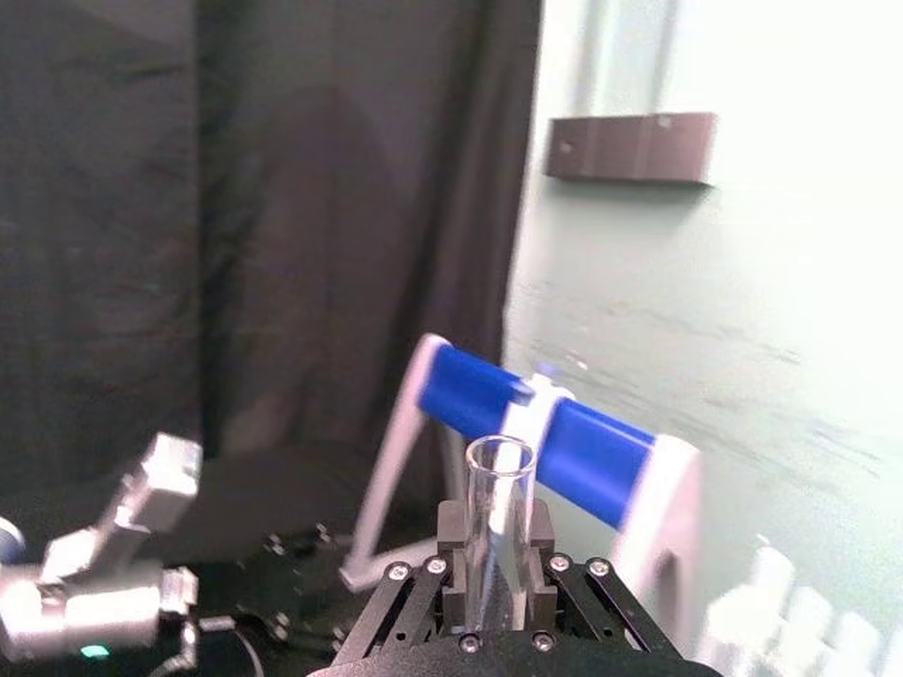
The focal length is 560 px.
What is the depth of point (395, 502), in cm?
77.1
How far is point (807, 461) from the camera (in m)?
0.66
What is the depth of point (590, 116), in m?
0.85
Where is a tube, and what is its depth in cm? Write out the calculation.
Pixel: (500, 461)
Edge pixels: (467, 533), (527, 534)
Size in pixels = √((527 - 467)² + (534 - 533)²) = 60 px
Real size ≈ 1.5 cm
Distance from the camera = focal length × real size / size in pixels = 560 × 1.5 / 60 = 14.0 cm
